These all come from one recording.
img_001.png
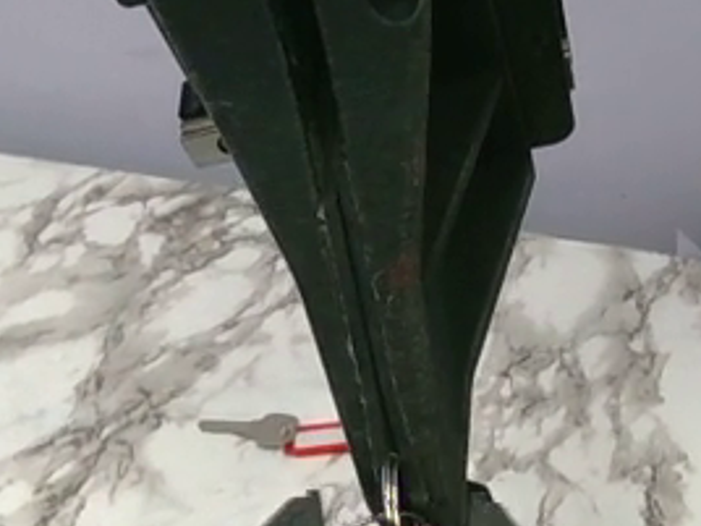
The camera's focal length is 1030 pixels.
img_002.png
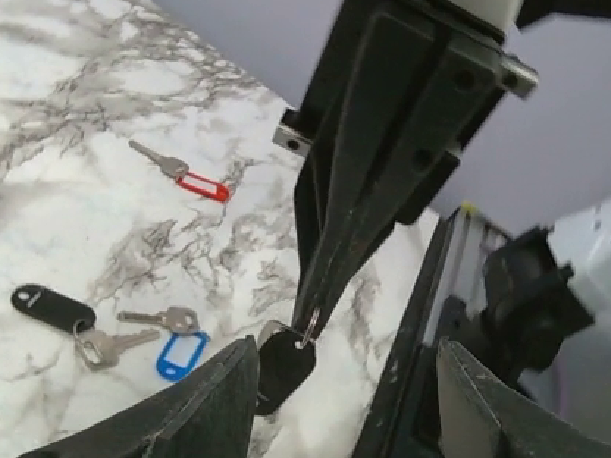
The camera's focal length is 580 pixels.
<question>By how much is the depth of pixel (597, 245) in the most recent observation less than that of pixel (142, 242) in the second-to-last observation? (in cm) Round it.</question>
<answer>32 centimeters</answer>
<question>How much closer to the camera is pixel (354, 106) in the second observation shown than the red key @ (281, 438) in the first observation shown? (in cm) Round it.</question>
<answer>32 centimeters</answer>
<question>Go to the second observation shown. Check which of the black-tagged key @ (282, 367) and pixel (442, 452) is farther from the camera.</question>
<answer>pixel (442, 452)</answer>
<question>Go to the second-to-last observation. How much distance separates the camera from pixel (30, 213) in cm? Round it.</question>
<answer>roughly 74 centimeters</answer>
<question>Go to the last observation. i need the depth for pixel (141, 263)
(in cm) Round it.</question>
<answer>roughly 42 centimeters</answer>
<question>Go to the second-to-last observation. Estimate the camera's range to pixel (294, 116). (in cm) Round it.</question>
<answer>roughly 15 centimeters</answer>
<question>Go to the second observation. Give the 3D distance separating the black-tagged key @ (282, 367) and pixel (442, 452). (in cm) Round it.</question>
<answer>roughly 26 centimeters</answer>
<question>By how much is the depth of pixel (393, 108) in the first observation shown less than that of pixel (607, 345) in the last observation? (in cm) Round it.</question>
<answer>55 centimeters</answer>
